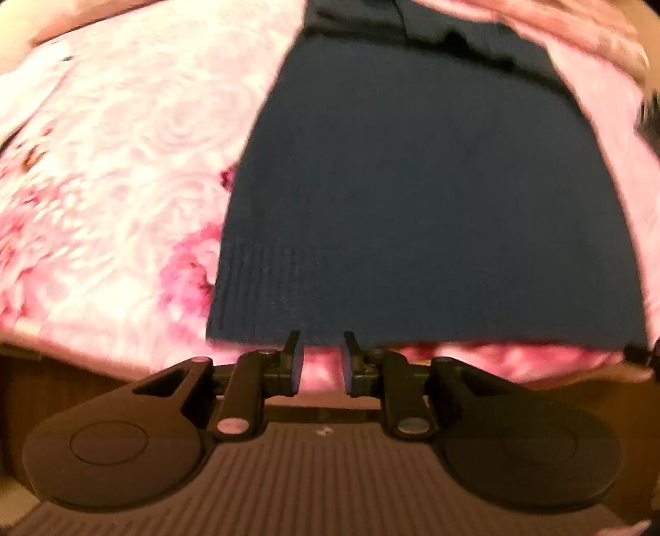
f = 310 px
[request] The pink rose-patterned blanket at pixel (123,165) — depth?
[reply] ~10.8 in
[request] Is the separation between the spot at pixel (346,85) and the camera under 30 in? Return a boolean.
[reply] true
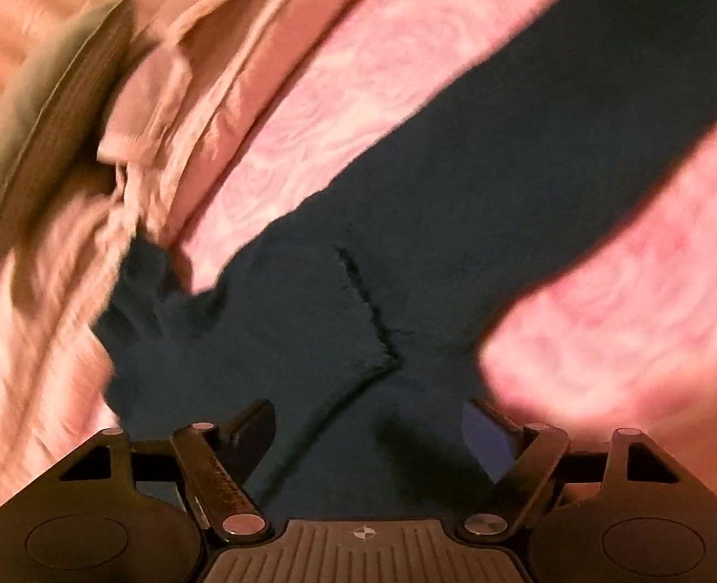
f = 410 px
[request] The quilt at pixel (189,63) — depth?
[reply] ~13.8 in
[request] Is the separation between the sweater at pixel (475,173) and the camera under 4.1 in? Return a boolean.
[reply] false
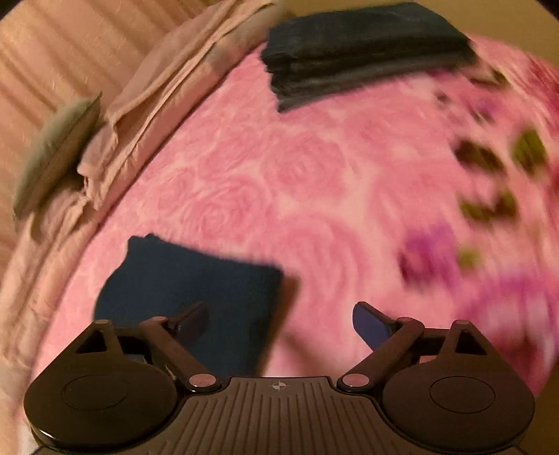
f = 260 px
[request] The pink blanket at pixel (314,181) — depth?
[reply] ~8.7 in
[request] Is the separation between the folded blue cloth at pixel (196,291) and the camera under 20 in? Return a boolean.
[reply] true
